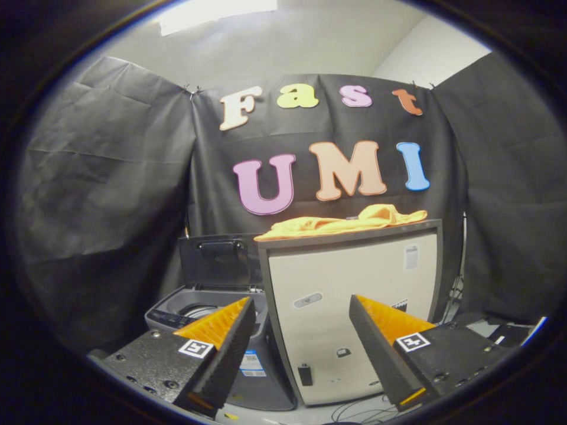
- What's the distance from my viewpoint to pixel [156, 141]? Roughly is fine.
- 70 cm
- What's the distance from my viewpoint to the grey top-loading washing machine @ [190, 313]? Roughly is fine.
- 53 cm
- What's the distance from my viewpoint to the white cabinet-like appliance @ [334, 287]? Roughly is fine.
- 31 cm
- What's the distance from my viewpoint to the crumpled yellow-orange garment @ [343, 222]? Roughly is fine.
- 37 cm
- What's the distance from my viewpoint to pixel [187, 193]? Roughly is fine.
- 85 cm
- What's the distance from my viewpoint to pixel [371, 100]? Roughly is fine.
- 84 cm
